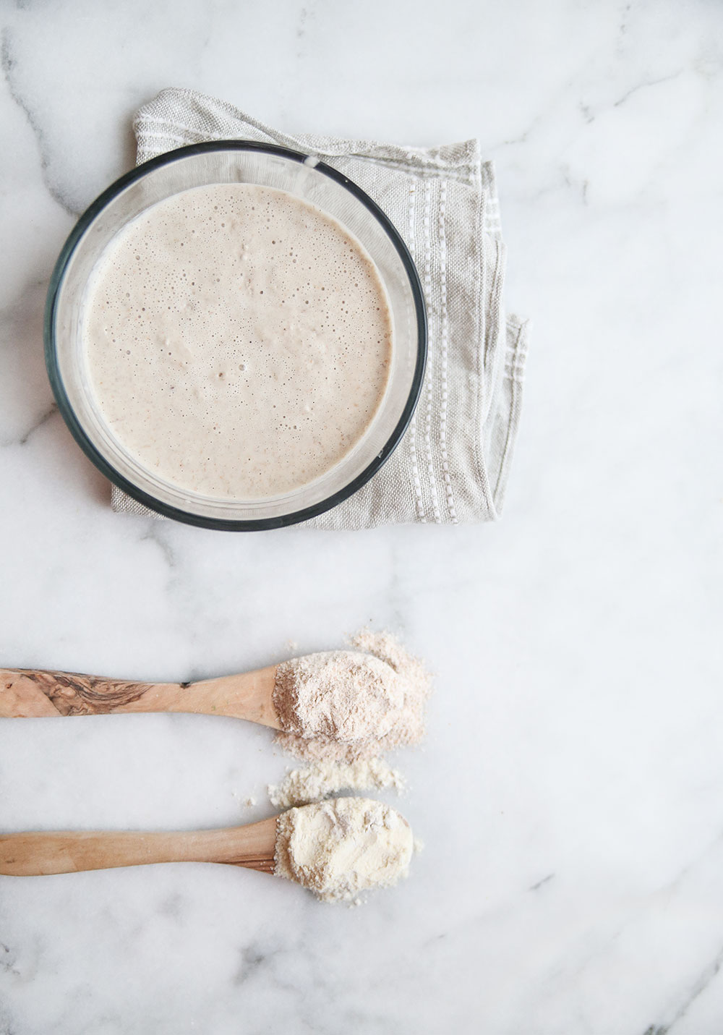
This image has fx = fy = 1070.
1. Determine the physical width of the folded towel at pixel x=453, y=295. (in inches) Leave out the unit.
9.5
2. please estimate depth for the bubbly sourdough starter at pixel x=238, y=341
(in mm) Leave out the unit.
532
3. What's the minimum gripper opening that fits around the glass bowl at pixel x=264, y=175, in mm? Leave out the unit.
196
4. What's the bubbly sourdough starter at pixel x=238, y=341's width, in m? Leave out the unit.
0.158
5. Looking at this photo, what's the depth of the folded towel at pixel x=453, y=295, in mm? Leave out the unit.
567
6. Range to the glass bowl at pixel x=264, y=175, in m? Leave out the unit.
0.538
